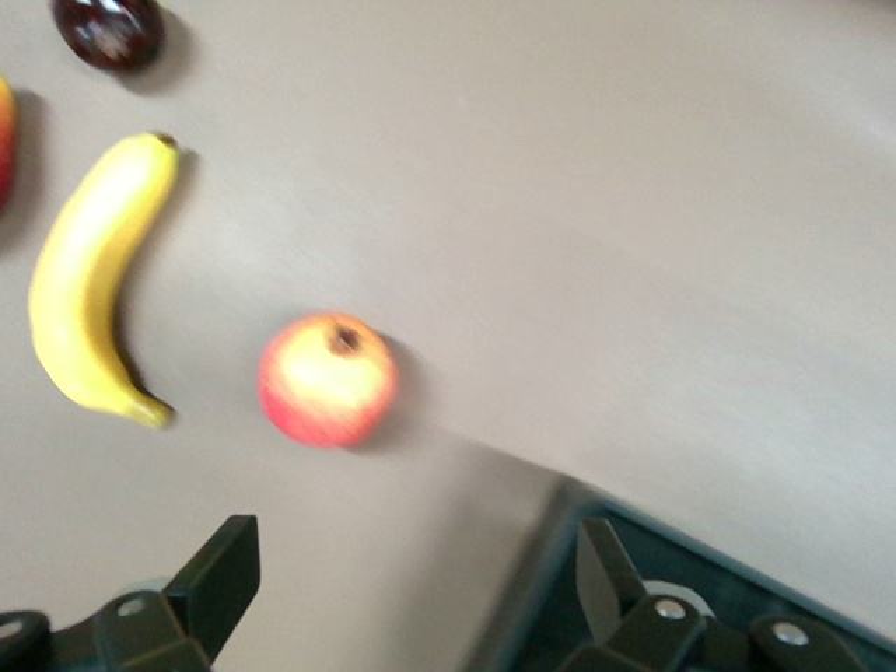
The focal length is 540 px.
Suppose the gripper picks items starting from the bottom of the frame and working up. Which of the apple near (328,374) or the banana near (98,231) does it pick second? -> The banana
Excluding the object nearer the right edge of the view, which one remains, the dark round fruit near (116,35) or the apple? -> The dark round fruit
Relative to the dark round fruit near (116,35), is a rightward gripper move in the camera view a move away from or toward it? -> Away from
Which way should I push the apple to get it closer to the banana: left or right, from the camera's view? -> Left
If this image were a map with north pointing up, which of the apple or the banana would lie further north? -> The banana
